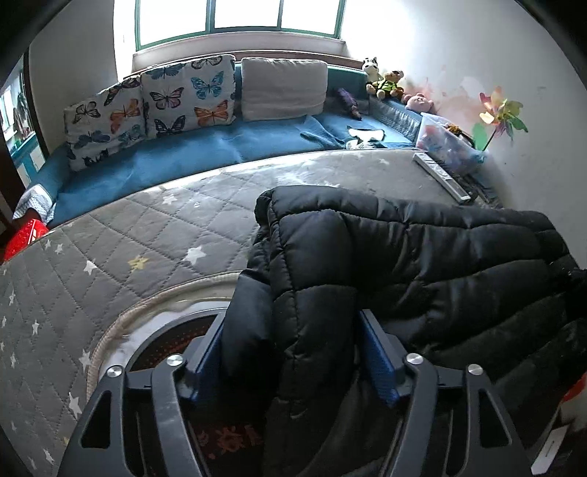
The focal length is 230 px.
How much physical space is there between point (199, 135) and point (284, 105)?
0.64 metres

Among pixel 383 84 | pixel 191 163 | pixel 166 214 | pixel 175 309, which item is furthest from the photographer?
pixel 383 84

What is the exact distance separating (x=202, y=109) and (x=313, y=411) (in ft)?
5.44

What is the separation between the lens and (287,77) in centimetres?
124.3

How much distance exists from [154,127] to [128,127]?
0.20 meters

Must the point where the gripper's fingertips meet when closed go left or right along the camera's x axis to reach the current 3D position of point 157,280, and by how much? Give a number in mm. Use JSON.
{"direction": "left", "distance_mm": 159}

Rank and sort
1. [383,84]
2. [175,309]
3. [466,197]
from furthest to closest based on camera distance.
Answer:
[383,84]
[466,197]
[175,309]

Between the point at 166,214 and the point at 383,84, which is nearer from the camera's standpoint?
the point at 166,214

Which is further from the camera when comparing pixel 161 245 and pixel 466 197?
pixel 466 197

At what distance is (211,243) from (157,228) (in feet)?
0.30

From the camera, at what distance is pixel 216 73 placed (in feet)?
3.59

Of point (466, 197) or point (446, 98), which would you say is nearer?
point (466, 197)

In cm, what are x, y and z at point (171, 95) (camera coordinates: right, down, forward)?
(-81.5, -106.4, 106.5)

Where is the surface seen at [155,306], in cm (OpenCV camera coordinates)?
(-15.2, 5.8, 21.0)

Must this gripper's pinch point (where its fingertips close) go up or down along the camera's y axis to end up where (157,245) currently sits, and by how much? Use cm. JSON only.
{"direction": "up", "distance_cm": 4.7}

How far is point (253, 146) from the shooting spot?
110.1 cm

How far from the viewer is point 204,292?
0.23 metres

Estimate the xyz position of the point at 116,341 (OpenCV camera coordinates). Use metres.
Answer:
(-0.191, 0.094, 0.174)

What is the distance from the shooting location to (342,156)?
443mm

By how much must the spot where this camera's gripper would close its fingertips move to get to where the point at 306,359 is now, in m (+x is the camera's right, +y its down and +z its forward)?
(0.006, 0.013, -0.035)

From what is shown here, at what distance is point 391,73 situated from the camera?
130.3 centimetres

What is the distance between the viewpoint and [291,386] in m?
0.09

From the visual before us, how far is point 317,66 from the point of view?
1.25 metres

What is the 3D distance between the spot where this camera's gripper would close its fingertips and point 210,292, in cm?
13.9

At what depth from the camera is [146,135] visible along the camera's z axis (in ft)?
3.85

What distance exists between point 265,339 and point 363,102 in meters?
2.10

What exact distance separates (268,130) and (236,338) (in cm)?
141.1
